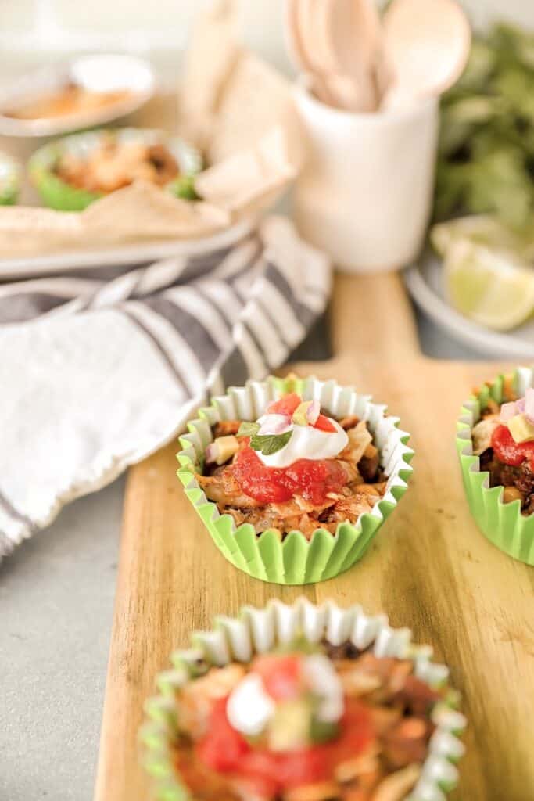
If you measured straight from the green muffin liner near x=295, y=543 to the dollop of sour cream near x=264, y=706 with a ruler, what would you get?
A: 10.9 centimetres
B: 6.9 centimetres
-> B
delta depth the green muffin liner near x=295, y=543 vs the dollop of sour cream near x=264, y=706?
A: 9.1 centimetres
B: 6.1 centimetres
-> B
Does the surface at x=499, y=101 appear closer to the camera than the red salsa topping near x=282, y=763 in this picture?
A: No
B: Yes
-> A
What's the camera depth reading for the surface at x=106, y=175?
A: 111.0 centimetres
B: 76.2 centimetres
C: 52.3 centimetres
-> C
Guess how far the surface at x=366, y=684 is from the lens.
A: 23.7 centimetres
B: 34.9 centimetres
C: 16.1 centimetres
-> B
